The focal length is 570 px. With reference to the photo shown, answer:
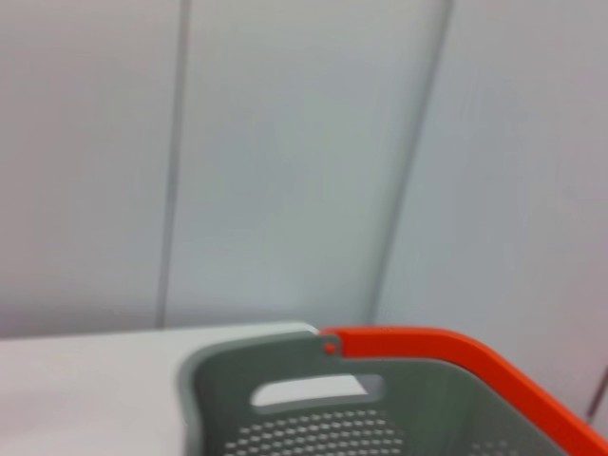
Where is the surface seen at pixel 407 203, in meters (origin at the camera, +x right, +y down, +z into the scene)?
(0.138, -0.039, 0.817)

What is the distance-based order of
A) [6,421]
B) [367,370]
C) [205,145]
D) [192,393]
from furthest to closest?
[205,145] → [6,421] → [367,370] → [192,393]

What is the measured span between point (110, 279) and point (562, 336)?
0.52 m

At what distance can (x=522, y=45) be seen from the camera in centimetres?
62.2

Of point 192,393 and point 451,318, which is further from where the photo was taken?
point 451,318

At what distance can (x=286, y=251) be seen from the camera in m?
0.80

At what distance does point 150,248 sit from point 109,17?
270mm

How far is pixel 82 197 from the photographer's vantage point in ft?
2.16

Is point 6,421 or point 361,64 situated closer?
point 6,421

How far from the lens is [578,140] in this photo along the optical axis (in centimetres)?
55.8

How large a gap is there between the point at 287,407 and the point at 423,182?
0.43 metres

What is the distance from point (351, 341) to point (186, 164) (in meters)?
0.34

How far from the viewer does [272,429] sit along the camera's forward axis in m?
0.44

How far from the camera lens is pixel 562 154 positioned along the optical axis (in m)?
0.57

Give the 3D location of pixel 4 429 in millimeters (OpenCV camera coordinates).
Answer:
(-281, 183, 534)

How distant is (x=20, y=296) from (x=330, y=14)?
49.1 cm

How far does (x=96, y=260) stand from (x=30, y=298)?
86 mm

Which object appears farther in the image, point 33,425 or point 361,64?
point 361,64

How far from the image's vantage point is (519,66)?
2.055ft

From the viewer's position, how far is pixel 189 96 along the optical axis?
65.3 centimetres

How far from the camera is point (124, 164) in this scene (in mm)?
660

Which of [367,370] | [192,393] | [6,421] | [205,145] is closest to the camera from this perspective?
[192,393]

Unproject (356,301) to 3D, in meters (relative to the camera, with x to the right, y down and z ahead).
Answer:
(0.073, 0.109, 0.886)
